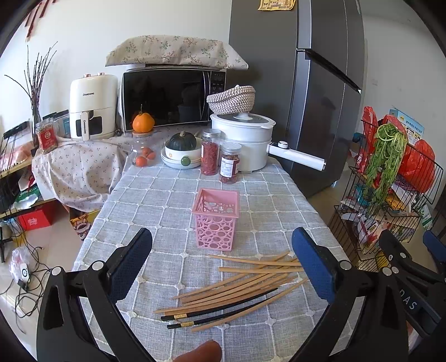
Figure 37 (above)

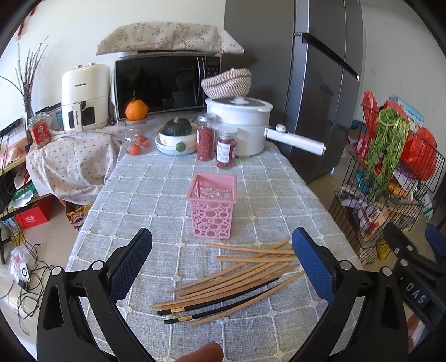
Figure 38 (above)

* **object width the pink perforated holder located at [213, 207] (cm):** 6.9
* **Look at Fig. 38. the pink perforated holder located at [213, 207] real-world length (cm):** 12.0
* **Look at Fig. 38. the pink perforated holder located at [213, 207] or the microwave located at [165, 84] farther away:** microwave
